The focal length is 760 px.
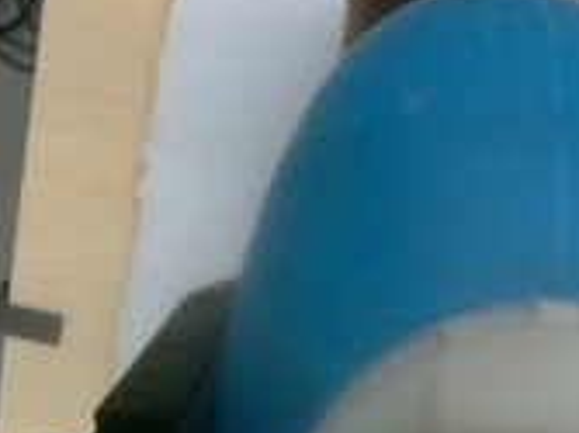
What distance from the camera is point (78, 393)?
1.704 feet

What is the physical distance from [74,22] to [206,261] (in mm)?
178

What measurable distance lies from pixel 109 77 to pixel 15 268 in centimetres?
14.1

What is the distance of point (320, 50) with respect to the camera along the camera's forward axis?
491 millimetres

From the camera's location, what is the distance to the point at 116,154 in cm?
51.7

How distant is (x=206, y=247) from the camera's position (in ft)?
1.628

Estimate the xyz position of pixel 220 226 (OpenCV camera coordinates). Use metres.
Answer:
(-0.042, 0.008, 0.495)

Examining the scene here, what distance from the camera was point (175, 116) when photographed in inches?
19.75

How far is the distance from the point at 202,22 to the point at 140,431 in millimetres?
452

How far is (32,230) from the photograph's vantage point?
1.728ft

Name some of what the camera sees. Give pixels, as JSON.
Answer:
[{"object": "bottle", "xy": [511, 213]}]

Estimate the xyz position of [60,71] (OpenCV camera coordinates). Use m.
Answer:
(-0.146, -0.093, 0.525)

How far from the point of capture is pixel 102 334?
20.37 inches

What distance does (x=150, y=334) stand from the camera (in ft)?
1.645

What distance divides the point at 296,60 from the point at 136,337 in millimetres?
206

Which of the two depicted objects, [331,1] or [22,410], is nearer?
[331,1]
